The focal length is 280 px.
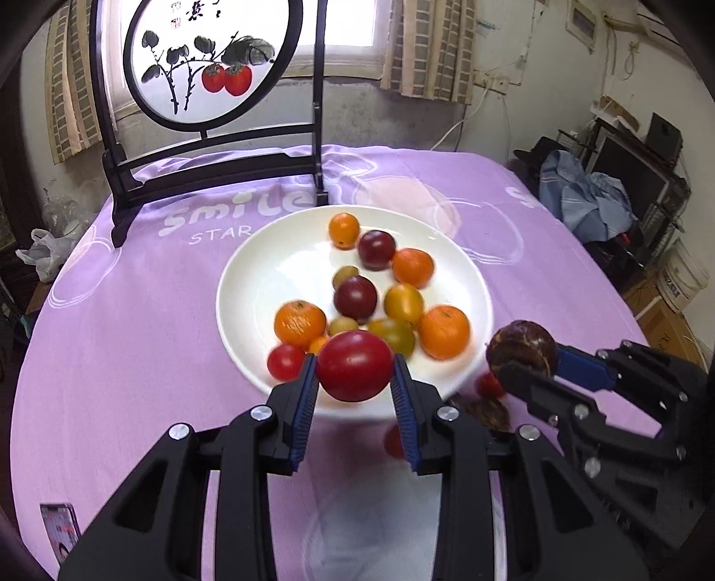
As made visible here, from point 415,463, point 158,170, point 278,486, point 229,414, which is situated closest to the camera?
point 415,463

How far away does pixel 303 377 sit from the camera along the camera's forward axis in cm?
9.8

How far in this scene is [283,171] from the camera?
15.26 inches

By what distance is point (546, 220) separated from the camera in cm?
40.6

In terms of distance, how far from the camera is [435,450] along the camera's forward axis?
0.067m

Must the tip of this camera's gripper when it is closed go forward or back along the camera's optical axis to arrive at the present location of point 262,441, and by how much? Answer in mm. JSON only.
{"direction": "back", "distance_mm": 61}

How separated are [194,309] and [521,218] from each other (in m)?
0.492

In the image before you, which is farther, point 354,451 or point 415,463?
point 354,451

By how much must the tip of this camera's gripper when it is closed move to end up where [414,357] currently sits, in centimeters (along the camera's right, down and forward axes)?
(5.3, 2.0, 9.7)

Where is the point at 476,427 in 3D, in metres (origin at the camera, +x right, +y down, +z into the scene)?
(0.037, 0.040, 0.069)

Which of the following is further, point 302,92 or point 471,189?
point 302,92

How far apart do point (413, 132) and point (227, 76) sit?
91.0 cm

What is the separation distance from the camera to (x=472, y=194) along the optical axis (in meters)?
0.422

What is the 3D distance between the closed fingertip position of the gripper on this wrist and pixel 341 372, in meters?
0.028

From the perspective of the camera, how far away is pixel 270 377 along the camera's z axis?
0.189 m

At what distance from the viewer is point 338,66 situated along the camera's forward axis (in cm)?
71.3

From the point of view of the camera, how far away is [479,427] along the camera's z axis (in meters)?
0.069

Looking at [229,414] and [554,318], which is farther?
[554,318]

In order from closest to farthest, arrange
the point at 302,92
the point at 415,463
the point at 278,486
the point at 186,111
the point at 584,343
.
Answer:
the point at 415,463 < the point at 278,486 < the point at 584,343 < the point at 186,111 < the point at 302,92

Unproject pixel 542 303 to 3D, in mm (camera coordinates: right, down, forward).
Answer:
(234, 12, 282)

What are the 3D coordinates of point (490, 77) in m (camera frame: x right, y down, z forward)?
(0.574, -0.906, 0.773)

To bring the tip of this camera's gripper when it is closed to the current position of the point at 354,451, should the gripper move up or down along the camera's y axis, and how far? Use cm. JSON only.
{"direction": "down", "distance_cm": 8.2}

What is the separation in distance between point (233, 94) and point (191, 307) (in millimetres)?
276

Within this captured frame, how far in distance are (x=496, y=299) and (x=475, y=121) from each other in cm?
104.5

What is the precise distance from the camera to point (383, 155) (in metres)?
0.487

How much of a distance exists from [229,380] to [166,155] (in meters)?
0.349

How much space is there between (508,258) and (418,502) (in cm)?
31.0
